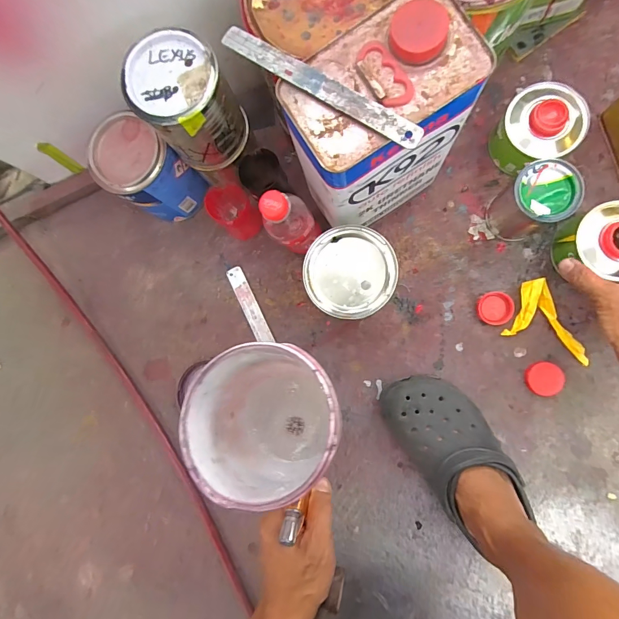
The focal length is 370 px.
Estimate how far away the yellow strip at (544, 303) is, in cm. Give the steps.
Opposite edges: (501, 331), (589, 364)
Physical size ≈ 12.7 cm
Size in the image = √((589 − 501)² + (364 − 331)²) = 94 px
Distance = focal length × physical size ÷ size in the image = 370 × 12.7 ÷ 94 = 50.0 cm
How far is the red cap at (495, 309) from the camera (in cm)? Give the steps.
Opposite edges: (475, 308), (515, 308)
Physical size ≈ 5.5 cm
Size in the image = 515 − 475 = 40 px
Distance = focal length × physical size ÷ size in the image = 370 × 5.5 ÷ 40 = 50.9 cm
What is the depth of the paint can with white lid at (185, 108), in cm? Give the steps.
Opposite edges: (134, 43), (244, 153)
Physical size ≈ 17.7 cm
Size in the image = √((244 − 134)² + (153 − 43)²) = 156 px
Distance = focal length × physical size ÷ size in the image = 370 × 17.7 ÷ 156 = 42.0 cm
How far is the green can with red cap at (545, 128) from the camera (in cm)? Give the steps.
Opposite edges: (488, 143), (589, 106)
Physical size ≈ 14.5 cm
Size in the image = √((589 − 488)² + (143 − 106)²) = 108 px
Distance = focal length × physical size ÷ size in the image = 370 × 14.5 ÷ 108 = 49.7 cm
